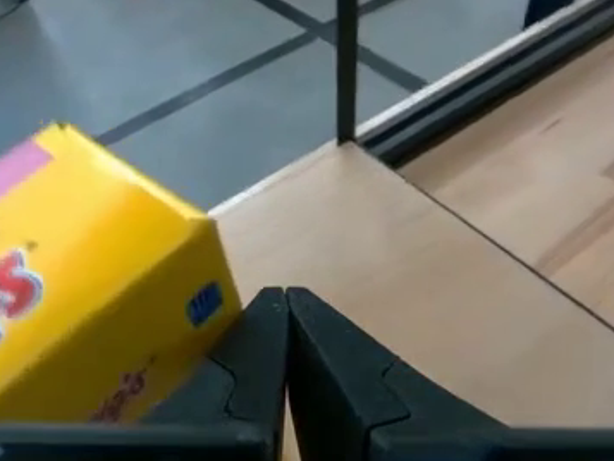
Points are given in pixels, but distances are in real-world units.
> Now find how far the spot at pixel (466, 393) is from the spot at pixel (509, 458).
Looks like 0.158 m.
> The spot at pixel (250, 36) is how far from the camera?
About 2.044 m from the camera.
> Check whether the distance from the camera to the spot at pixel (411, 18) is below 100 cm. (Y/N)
N
